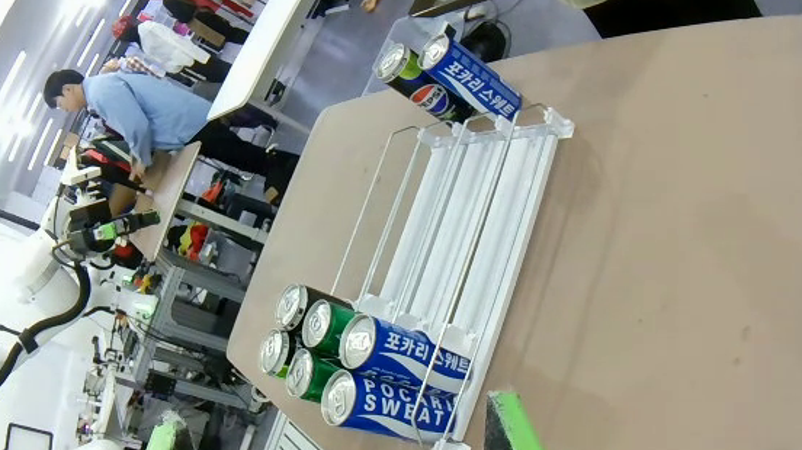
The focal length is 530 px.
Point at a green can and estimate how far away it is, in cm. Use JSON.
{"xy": [310, 375], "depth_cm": 52.4}
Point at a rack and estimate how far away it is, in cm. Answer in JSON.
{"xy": [461, 215], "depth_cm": 63.1}
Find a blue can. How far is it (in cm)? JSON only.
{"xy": [449, 63], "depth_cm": 55.4}
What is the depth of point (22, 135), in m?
3.826
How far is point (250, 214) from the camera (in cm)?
332.4
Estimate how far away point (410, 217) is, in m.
0.713
